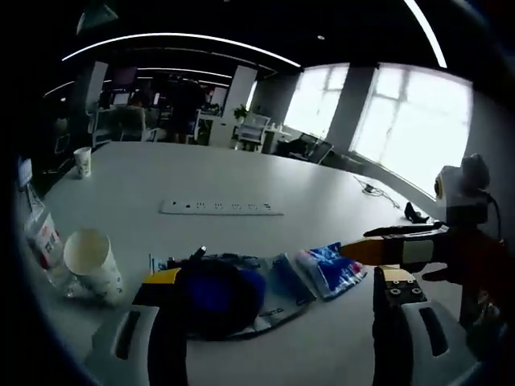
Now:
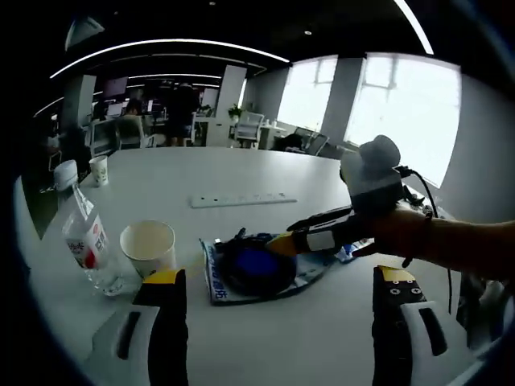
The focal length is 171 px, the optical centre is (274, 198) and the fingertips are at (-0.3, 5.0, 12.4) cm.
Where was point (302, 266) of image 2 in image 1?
[268, 302]
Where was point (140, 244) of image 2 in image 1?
[77, 255]
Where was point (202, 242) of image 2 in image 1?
[152, 258]
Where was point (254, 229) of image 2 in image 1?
[221, 247]
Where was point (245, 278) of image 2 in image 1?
[196, 310]
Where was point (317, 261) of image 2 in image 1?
[288, 298]
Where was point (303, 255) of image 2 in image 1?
[273, 287]
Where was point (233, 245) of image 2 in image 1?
[187, 267]
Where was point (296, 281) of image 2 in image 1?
[256, 323]
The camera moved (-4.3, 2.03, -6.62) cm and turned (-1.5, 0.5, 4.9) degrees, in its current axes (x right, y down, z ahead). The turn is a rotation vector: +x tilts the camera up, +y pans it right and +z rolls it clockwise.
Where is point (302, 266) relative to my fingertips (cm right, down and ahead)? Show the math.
Same point in image 1: (268, 302)
Lens distortion: too large to triangulate
Depth by eye ≈ 26.4 cm
Right of the camera ≈ 4.6 cm
Down from the camera ≈ 11.2 cm
From the fingertips = (right, down, depth) - fingertips = (4.6, 11.2, 26.4) - (-0.3, 5.0, 12.4) = (4.9, 6.2, 14.0) cm
Between the fingers? no
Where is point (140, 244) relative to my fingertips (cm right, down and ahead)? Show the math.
Same point in image 1: (77, 255)
Lens distortion: too large to triangulate
Depth by eye ≈ 16.4 cm
Right of the camera ≈ -17.2 cm
Down from the camera ≈ 5.9 cm
From the fingertips = (right, down, depth) - fingertips = (-17.2, 5.9, 16.4) - (-0.3, 5.0, 12.4) = (-16.9, 0.9, 4.0) cm
Between the fingers? no
